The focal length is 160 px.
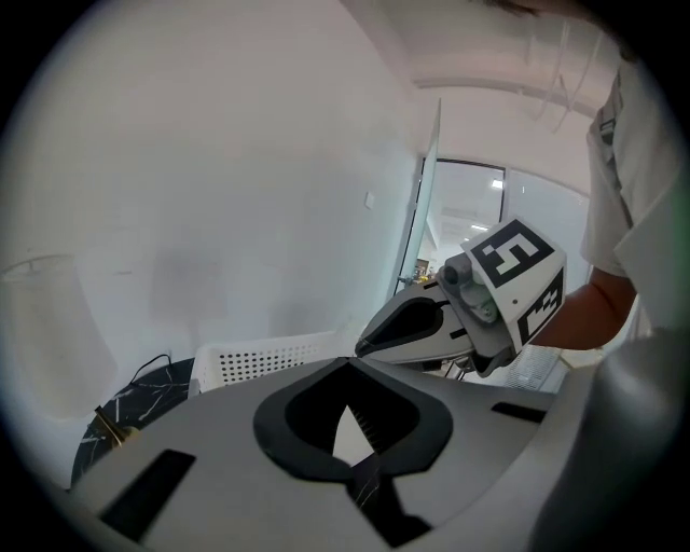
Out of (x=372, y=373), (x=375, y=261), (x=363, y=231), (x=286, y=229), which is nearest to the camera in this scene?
(x=372, y=373)

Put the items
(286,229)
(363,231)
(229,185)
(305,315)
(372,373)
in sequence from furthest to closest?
1. (363,231)
2. (305,315)
3. (286,229)
4. (229,185)
5. (372,373)

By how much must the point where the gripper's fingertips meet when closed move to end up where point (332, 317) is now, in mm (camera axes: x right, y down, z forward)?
(-87, 192, 859)

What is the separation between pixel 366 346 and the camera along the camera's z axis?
0.156 metres

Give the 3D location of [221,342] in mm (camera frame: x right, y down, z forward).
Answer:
(-432, 227, 464)

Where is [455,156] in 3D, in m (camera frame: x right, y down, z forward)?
(1.178, -1.293, 1.312)

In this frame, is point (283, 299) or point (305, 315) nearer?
point (283, 299)

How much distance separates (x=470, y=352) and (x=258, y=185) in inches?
24.24

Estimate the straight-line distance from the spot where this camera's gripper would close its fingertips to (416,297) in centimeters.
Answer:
9.4

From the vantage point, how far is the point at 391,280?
1.638 m

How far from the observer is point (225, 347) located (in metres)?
0.253

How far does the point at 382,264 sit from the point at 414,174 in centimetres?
105.0

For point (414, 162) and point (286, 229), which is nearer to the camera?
point (286, 229)

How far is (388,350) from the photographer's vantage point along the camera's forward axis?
137 mm

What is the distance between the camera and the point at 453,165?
1378 mm

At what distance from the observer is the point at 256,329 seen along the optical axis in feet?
1.884

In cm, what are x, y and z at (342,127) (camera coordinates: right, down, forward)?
(-1.6, -70.8, 61.0)

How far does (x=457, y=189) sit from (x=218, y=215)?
217.7cm

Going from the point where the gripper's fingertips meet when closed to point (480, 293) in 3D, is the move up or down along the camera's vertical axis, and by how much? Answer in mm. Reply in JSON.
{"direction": "up", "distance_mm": 39}

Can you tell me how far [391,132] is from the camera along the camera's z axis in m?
0.938

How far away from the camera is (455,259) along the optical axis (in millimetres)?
133

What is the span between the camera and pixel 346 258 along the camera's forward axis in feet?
3.030

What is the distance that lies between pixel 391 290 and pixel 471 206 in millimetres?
1392

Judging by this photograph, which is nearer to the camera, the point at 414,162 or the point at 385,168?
the point at 385,168

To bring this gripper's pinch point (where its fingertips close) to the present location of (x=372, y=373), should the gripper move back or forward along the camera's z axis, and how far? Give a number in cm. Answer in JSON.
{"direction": "back", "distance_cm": 2.5}

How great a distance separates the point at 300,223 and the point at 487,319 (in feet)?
2.108

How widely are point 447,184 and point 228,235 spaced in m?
2.142
